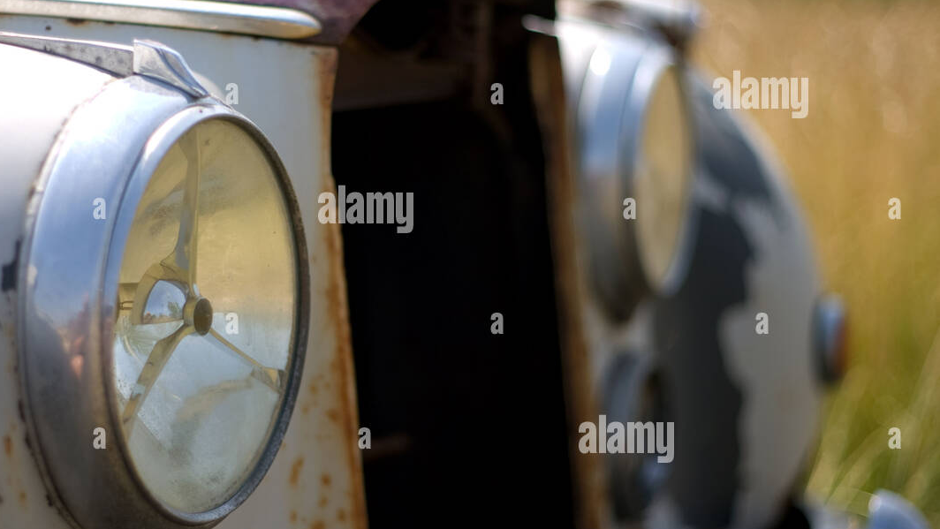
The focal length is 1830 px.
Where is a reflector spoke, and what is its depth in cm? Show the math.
Position in the image: (189, 211)
Edges: (185, 282), (193, 129)
Apparent size = sqrt((193 - 185)**2 + (282 - 129)**2) = 153 px
True size ~ 7.1 cm
Depth = focal length * true size / apparent size = 1830 * 7.1 / 153 = 84.9 cm
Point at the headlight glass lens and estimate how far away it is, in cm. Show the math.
Position in the image: (204, 318)
Edges: (186, 511), (221, 122)
Apparent size = sqrt((221 - 186)**2 + (511 - 122)**2) = 391 px
True size ~ 18.5 cm
Depth = focal length * true size / apparent size = 1830 * 18.5 / 391 = 86.6 cm
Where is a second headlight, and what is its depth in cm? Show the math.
Position in the image: (636, 171)
Edges: (626, 316), (633, 38)
Apparent size = sqrt((633 - 626)**2 + (316 - 38)**2) = 278 px
True size ~ 21.7 cm
Depth = focal length * true size / apparent size = 1830 * 21.7 / 278 = 142.8 cm
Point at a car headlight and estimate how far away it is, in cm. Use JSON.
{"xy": [162, 314], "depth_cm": 84.1}
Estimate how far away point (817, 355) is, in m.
1.761
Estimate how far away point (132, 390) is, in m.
0.824
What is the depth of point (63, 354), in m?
0.795
